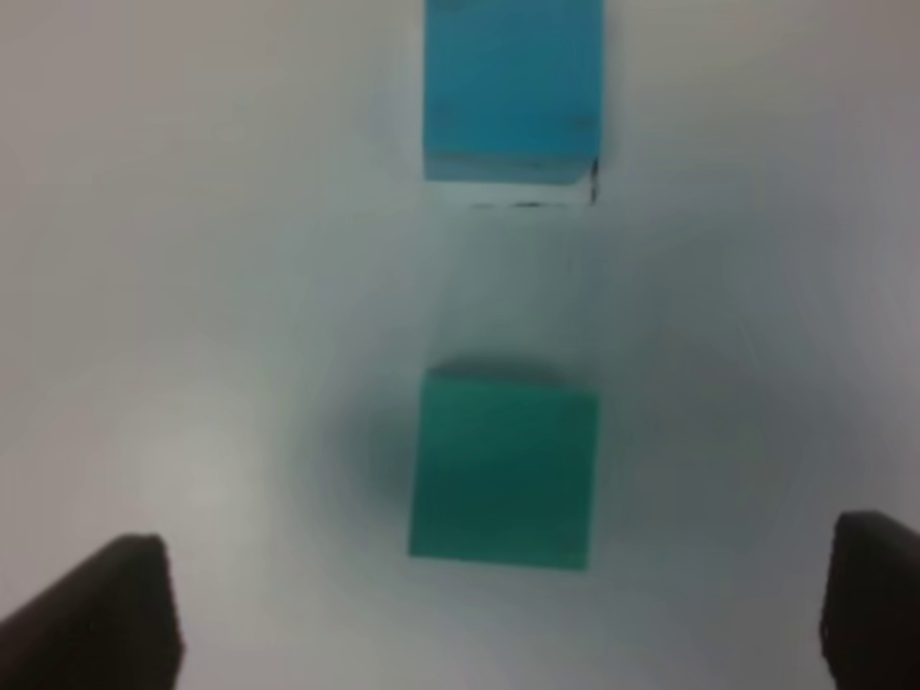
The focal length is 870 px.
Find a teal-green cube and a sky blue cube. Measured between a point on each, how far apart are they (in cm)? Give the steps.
Teal-green cube: at (503, 472), depth: about 19.5 cm
Sky blue cube: at (513, 86), depth: about 19.6 cm
Gap in the image plane: about 8.6 cm
Depth gap = 19.6 - 19.5 = 0.1 cm
Distance = sqrt(gap in the image plane^2 + depth gap^2) = sqrt(8.6^2 + 0.1^2) = 8.6 cm
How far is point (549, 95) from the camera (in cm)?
19.6
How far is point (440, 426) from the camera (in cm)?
19.4
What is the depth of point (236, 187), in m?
0.23
